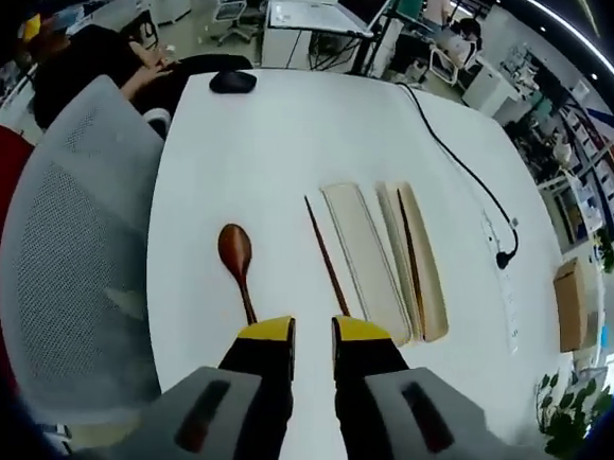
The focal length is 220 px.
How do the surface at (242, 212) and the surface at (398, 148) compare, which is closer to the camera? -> The surface at (242, 212) is closer to the camera.
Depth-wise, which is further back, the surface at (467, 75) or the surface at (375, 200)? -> That's the surface at (467, 75).
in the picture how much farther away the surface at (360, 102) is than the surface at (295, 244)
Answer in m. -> Close to 0.154 m.
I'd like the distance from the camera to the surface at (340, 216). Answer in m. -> I'd estimate 0.303 m.
